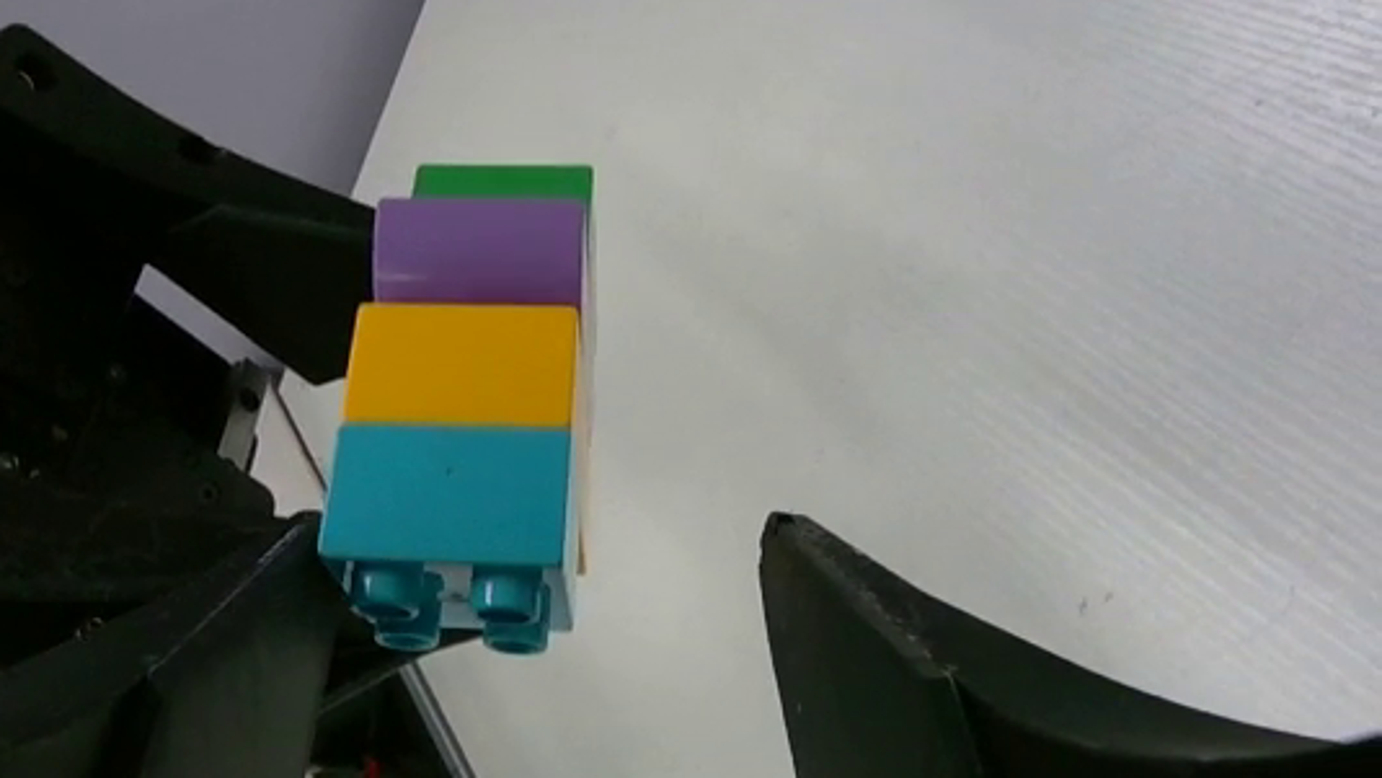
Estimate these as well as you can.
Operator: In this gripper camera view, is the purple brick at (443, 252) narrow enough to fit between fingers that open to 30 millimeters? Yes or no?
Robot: Yes
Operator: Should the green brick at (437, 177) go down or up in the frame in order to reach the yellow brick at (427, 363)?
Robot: down
